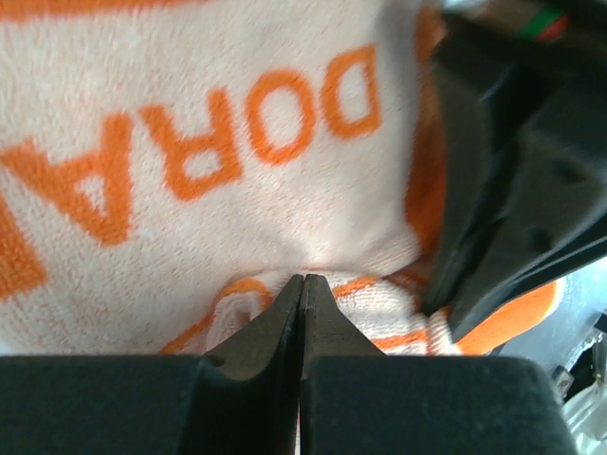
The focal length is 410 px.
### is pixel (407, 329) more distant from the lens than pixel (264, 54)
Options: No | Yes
Yes

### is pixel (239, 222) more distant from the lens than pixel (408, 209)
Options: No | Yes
No

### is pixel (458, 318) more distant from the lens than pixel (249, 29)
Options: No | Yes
Yes

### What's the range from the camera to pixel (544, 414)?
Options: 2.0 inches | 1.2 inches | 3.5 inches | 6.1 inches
1.2 inches

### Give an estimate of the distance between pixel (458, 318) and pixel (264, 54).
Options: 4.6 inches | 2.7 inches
4.6 inches

